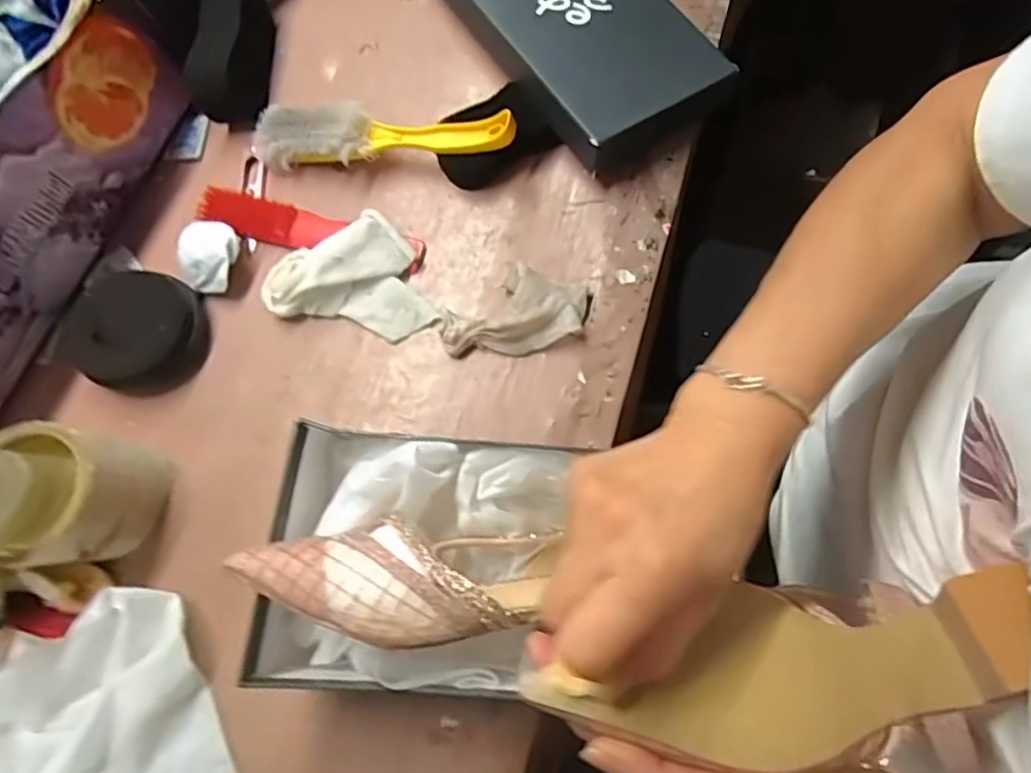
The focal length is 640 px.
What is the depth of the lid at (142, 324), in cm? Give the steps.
Opposite edges: (55, 339), (211, 339)
Physical size ~ 12.4 cm
Apparent size = 211 - 55 = 156 px
Distance from the camera = focal length * physical size / apparent size = 640 * 12.4 / 156 = 50.9 cm
